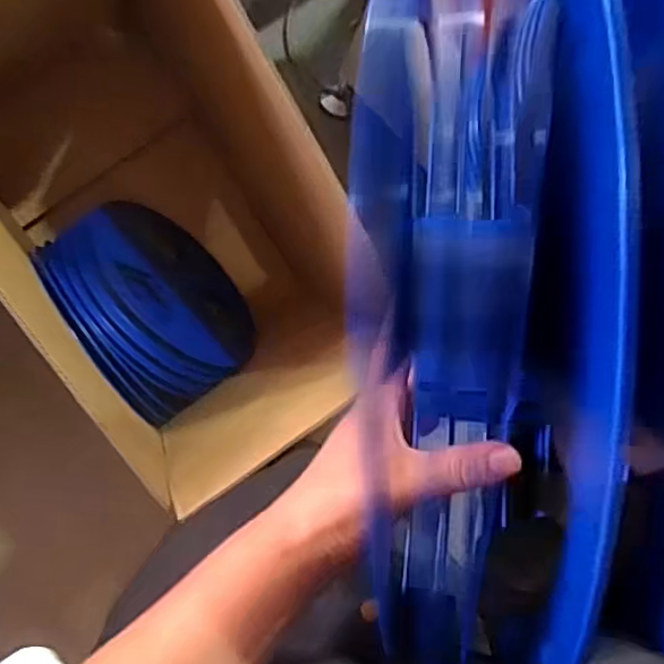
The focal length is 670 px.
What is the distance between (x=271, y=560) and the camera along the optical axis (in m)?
0.306

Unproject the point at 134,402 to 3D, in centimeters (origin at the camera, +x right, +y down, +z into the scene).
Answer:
(-28.7, 10.4, 93.5)

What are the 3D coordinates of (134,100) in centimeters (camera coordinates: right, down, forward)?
(-35.7, -40.7, 119.4)

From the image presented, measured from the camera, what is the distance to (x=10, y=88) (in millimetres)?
1030

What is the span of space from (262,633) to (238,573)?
0.031 meters

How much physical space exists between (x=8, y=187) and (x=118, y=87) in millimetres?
261

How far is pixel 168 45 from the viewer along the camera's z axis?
3.859 feet

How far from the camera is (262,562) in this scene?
1.005ft

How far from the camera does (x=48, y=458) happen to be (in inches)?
53.51

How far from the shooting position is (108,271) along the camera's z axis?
931mm

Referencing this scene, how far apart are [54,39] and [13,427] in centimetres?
73.7

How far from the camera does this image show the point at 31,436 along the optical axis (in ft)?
4.363

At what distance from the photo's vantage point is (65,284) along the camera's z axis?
888mm

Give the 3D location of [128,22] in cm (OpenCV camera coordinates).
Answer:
(-34.6, -51.3, 113.1)

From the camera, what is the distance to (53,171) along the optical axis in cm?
113.1

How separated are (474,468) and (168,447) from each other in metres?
0.724
